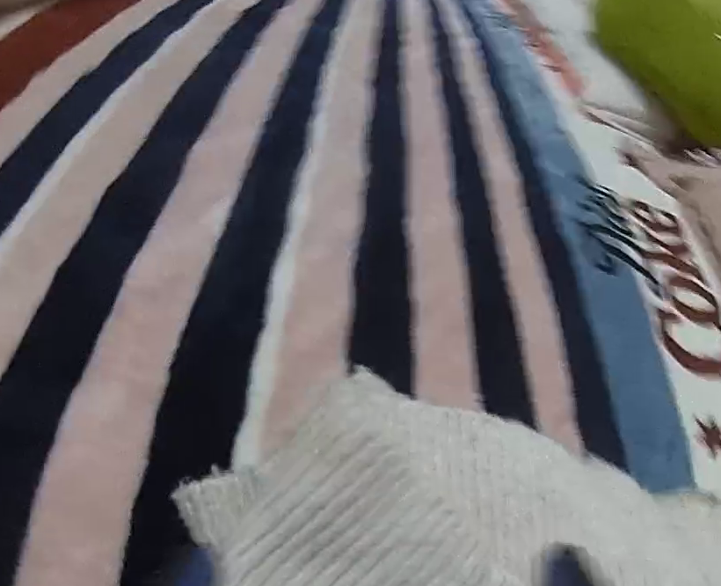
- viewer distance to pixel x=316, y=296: 10 inches
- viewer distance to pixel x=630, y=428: 11 inches
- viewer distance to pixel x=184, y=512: 6 inches
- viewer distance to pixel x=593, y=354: 12 inches
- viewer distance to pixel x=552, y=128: 22 inches
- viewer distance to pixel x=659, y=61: 24 inches
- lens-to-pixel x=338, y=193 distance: 13 inches
